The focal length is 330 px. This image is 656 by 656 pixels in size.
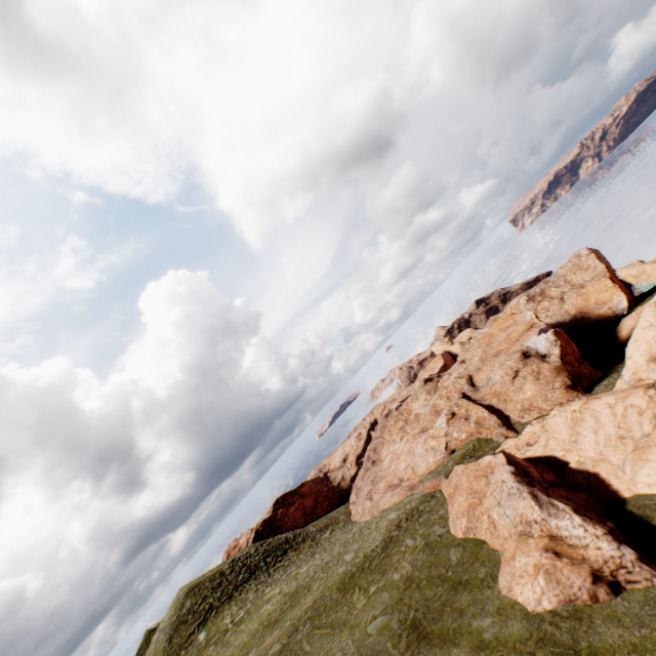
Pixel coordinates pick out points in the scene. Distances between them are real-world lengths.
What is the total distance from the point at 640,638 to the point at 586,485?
359 inches

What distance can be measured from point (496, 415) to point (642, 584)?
2514 cm

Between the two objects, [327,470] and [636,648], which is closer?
[636,648]

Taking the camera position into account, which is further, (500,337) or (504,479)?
(500,337)

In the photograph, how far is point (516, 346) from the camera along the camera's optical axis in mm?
39188

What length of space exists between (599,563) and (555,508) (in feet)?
8.89

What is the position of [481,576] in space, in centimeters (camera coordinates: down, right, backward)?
(1182, 729, -1560)

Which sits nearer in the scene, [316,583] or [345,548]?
[316,583]

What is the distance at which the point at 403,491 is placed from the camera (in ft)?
110

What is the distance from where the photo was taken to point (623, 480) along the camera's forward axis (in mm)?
15945

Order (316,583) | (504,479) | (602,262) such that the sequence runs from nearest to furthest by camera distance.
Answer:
(504,479) → (316,583) → (602,262)

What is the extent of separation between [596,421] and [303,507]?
5063 centimetres

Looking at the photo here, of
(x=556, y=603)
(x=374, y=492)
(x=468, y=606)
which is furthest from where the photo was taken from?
(x=374, y=492)

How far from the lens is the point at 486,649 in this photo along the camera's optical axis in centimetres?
1164

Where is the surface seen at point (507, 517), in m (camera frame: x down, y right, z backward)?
(9.86, 9.38, -17.11)

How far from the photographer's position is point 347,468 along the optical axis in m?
69.3

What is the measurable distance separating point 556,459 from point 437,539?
919 centimetres

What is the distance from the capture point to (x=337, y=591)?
22.4m

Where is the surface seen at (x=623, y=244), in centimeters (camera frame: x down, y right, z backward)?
(-1772, 6271, -6956)

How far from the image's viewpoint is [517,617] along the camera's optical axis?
40.0 feet

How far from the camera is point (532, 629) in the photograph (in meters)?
11.4

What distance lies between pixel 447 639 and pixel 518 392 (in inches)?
1093

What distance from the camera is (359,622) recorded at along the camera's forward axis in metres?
17.4
